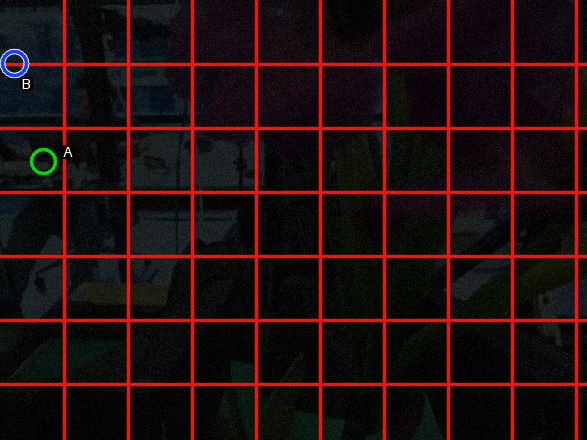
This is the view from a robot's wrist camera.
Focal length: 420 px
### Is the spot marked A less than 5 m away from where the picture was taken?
yes

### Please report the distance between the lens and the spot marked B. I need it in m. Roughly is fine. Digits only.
3.0

